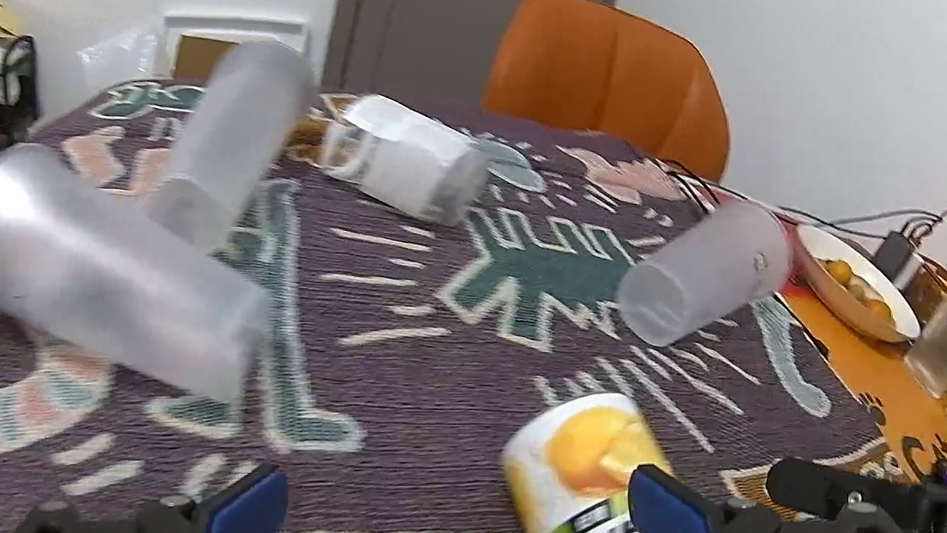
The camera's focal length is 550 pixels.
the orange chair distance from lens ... 32.5 inches.
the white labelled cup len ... 4.4 inches.
